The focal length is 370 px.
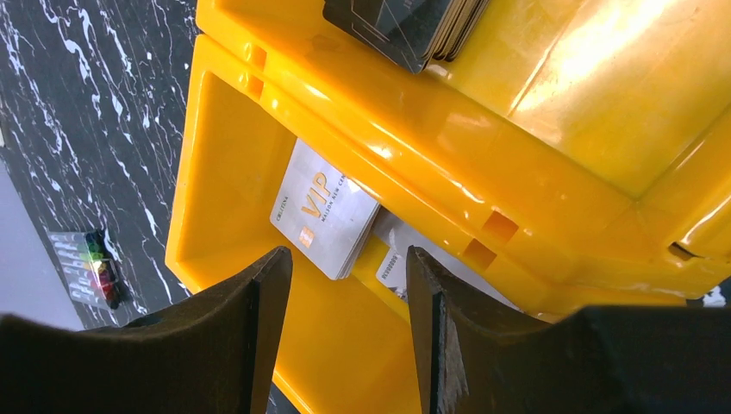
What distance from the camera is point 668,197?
11.4 centimetres

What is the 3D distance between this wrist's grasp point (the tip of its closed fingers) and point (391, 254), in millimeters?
57

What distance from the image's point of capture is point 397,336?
19.2cm

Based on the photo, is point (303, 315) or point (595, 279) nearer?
point (595, 279)

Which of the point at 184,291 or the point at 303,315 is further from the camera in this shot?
the point at 184,291

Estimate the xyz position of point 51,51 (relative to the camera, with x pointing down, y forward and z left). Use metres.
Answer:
(-0.166, 0.384, 0.327)

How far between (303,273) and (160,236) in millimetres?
226

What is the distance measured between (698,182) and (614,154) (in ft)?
0.113

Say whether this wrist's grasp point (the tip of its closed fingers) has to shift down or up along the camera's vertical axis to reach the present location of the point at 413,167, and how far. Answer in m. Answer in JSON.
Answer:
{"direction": "up", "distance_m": 0.029}

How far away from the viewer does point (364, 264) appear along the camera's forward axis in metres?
0.213

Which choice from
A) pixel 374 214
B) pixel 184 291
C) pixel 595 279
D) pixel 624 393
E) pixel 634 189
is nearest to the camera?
pixel 624 393

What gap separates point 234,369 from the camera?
0.082m

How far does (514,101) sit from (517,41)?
0.022m

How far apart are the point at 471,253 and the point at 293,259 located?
0.132m

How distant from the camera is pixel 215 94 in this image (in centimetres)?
14.7

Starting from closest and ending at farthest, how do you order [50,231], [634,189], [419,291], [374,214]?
[419,291], [634,189], [374,214], [50,231]

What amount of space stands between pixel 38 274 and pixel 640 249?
2.670 feet

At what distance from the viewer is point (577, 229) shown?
94mm

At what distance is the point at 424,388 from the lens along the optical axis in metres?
0.105

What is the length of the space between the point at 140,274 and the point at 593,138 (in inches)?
17.48

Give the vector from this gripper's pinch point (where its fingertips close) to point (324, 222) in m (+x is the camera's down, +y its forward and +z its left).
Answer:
(-0.012, 0.044, 0.014)

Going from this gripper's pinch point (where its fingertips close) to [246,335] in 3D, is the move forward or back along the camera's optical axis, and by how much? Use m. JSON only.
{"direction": "back", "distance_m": 0.058}

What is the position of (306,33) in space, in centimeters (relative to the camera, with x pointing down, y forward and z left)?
(-6.7, 14.0, 2.2)

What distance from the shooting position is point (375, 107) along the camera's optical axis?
0.344ft

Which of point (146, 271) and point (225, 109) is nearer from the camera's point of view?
point (225, 109)

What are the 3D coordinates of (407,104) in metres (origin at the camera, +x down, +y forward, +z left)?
(-0.034, 0.119, -0.013)

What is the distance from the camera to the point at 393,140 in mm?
99
